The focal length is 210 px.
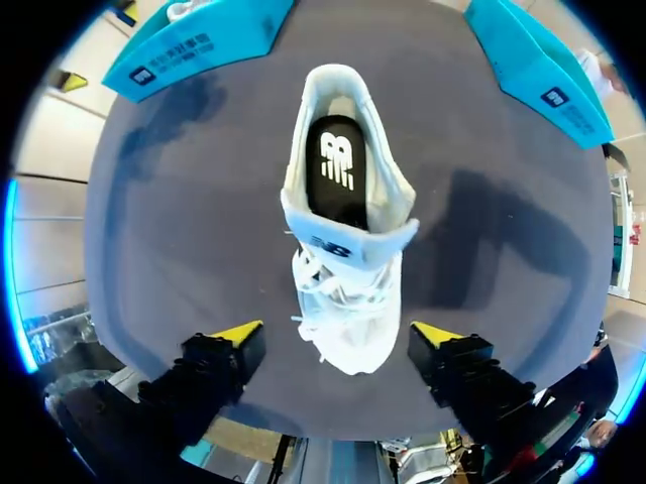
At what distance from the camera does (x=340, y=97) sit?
147 millimetres

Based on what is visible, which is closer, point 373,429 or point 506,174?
point 506,174

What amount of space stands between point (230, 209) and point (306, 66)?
0.235m

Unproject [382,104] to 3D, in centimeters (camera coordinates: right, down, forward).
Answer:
(5.8, -18.6, 22.6)

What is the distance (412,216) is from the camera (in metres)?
0.235

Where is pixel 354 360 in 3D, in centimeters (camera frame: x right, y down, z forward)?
(1.6, 10.8, 18.3)

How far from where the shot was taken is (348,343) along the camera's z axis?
17.8 centimetres

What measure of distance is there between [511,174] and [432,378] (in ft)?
1.036

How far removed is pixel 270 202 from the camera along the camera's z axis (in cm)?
23.8

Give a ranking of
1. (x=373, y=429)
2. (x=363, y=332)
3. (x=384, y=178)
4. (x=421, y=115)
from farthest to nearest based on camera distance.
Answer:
(x=373, y=429) → (x=421, y=115) → (x=363, y=332) → (x=384, y=178)

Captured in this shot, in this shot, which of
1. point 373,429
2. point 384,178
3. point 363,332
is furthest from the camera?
point 373,429

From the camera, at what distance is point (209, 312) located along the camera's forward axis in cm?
24.9

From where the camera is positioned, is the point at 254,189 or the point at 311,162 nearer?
the point at 311,162

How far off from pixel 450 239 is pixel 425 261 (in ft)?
0.143

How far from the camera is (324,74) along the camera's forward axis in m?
0.116

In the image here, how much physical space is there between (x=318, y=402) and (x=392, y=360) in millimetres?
129

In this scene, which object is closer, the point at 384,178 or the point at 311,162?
the point at 384,178

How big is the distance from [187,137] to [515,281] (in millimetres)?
548

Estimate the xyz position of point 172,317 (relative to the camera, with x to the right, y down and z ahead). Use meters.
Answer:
(-0.266, 0.112, 0.252)

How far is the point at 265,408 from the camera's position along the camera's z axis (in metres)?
0.257

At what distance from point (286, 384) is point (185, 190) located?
0.314m

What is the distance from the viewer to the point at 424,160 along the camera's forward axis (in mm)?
230

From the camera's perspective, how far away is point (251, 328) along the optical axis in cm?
9.6
